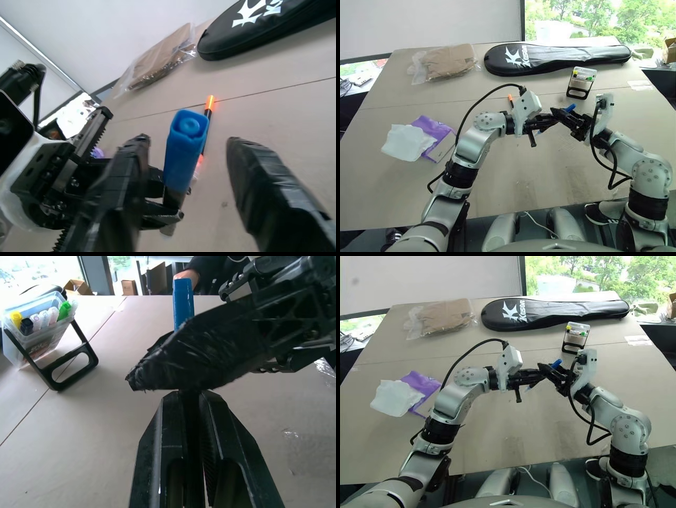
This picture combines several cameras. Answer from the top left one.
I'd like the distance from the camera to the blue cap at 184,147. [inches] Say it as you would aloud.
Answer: three inches
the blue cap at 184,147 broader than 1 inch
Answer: no
